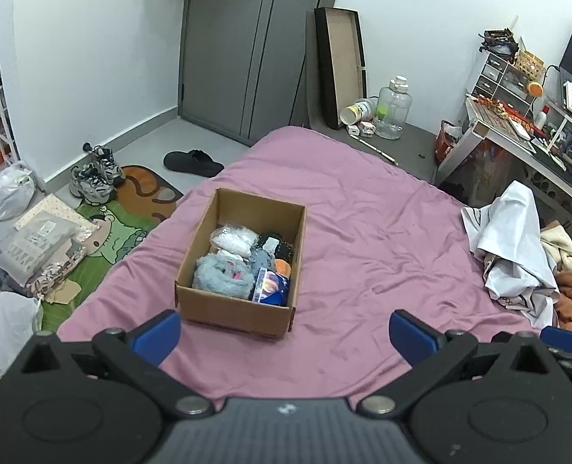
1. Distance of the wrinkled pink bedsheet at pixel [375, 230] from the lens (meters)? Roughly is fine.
Around 0.65 meters
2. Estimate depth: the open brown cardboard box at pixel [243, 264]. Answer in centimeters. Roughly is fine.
Around 45 centimeters
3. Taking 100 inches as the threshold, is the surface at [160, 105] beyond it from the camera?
No
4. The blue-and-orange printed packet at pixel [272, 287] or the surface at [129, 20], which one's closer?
The blue-and-orange printed packet at pixel [272, 287]
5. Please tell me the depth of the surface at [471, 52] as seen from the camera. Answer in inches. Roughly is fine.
Around 36 inches
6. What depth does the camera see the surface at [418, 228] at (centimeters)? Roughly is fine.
Around 67 centimeters
